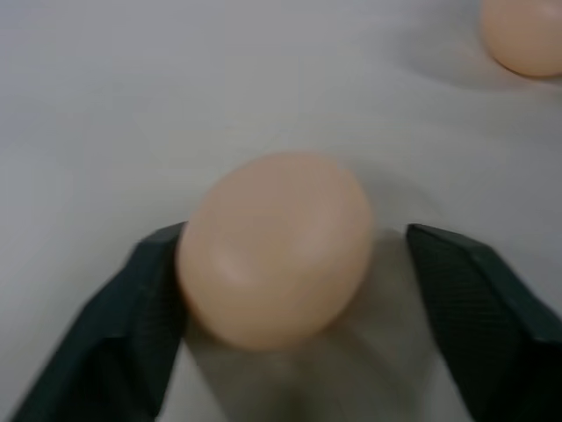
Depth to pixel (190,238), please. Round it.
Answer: About 8 centimeters.
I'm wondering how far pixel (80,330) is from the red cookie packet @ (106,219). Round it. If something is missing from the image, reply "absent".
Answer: absent
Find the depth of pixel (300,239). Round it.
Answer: Pixel (300,239) sits about 7 centimeters away.
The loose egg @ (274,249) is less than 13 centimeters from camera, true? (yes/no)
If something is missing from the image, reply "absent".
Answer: Yes.
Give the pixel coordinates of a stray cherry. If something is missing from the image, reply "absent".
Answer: absent
